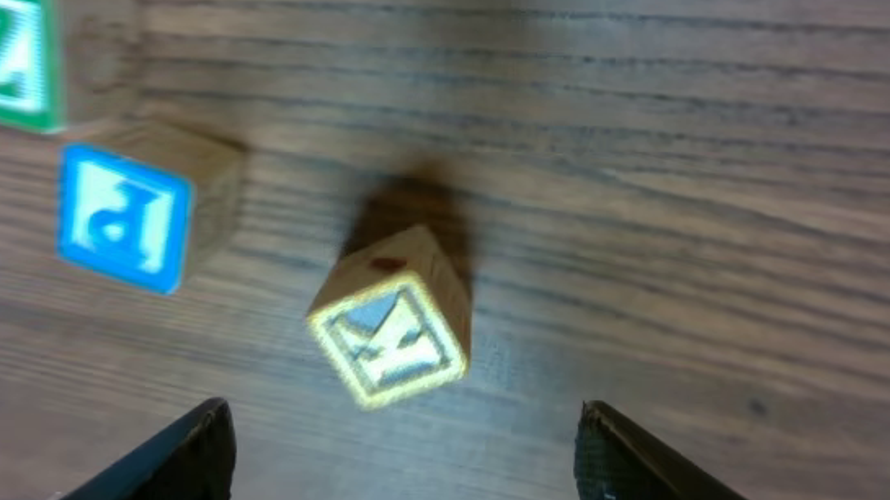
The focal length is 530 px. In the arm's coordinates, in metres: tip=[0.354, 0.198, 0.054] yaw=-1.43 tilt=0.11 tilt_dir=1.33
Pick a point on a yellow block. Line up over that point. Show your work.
Yellow block: at (392, 327)
Spot straight below the gripper: (415, 342)
Error right in the picture ~ -0.006 m
Error up in the picture ~ 0.004 m
Picture right, in the arm's axes = (cos(yaw), sin(yaw)) = (cos(-1.43), sin(-1.43)) = (0.140, -0.990)
Picture up, in the arm's axes = (-sin(yaw), cos(yaw)) = (0.990, 0.140)
Move = error right * picture right + error up * picture up = -0.006 * (0.140, -0.990) + 0.004 * (0.990, 0.140) = (0.003, 0.006) m
Target = tip + move = (0.354, 0.198) + (0.003, 0.006) = (0.357, 0.204) m
Length of the move = sqrt(0.003**2 + 0.006**2) = 0.007 m
Already lined up (within 0.02 m)? 0.007 < 0.02, so yes
